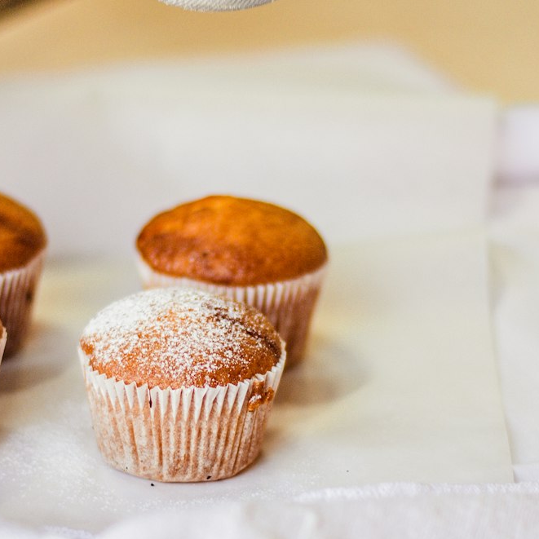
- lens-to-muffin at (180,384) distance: 59 cm.
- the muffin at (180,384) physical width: 6 cm.
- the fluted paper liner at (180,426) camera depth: 60 cm.
